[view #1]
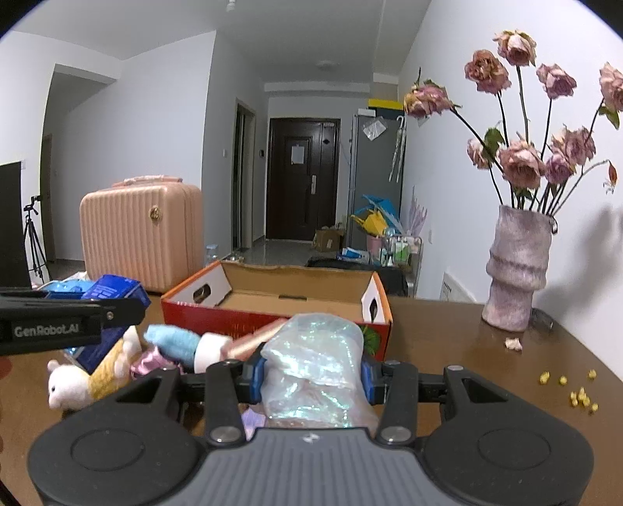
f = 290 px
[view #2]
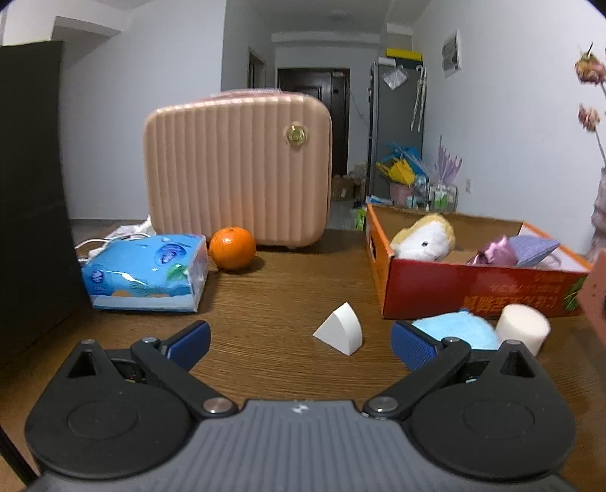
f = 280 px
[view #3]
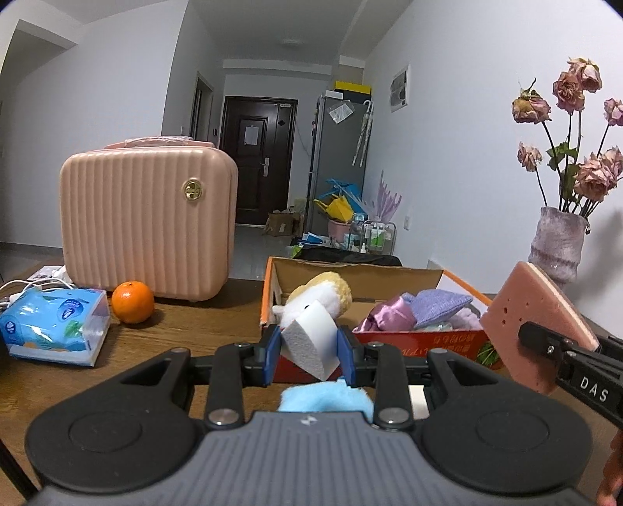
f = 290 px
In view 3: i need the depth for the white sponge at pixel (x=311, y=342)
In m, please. around 0.14m
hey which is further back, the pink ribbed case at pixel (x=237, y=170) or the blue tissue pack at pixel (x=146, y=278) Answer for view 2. the pink ribbed case
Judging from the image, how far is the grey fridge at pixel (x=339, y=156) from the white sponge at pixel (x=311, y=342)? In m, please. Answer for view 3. around 2.92m
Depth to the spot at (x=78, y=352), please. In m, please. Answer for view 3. around 0.23m
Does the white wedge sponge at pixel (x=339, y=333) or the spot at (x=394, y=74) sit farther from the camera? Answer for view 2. the spot at (x=394, y=74)
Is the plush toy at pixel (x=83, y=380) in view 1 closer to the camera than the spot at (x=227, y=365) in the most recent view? no
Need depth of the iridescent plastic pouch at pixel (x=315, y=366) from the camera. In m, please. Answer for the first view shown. around 0.11m
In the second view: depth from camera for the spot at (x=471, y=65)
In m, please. around 1.31m
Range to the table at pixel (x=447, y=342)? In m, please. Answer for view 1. around 0.44m
